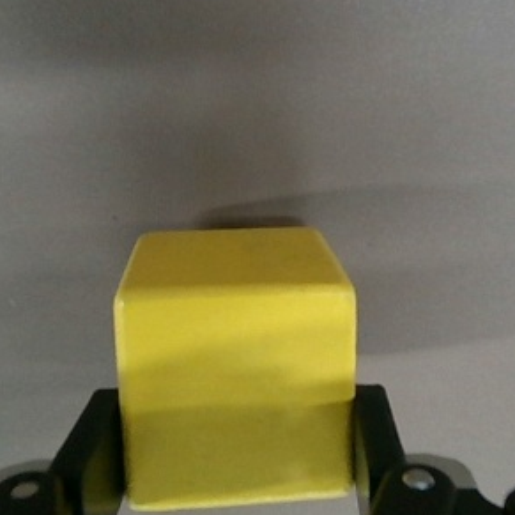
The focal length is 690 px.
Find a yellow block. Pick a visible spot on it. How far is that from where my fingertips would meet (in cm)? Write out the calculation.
Where the fingertips would meet: pixel (238, 420), depth ~ 16.4 cm
Yellow block: pixel (234, 319), depth ~ 13.6 cm
Ahead = object depth - fingertip depth = 13.6 - 16.4 = -2.8 cm
Right of the fingertips ~ 0.1 cm
Down from the fingertips ~ -3.0 cm
Distance = sqrt(ahead**2 + right**2 + down**2) = sqrt((-2.8)**2 + 0.1**2 + (-3.0)**2) = 4.1 cm
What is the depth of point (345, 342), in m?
0.14
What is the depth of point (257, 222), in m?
0.20
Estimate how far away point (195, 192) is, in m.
0.20
